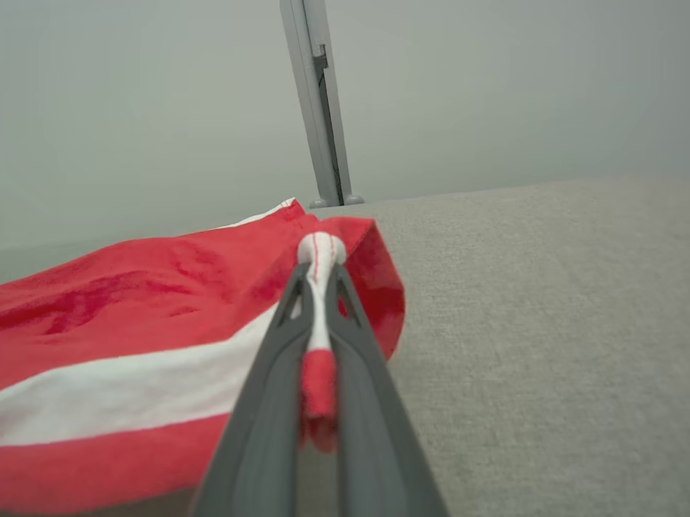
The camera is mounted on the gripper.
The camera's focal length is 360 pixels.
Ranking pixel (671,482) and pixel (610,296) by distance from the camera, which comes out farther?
Farther: pixel (610,296)

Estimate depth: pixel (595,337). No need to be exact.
Maybe 187 mm.

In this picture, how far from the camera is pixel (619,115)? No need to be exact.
About 558 mm from the camera.

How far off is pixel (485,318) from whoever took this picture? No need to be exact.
Pixel (485,318) sits about 207 mm away.

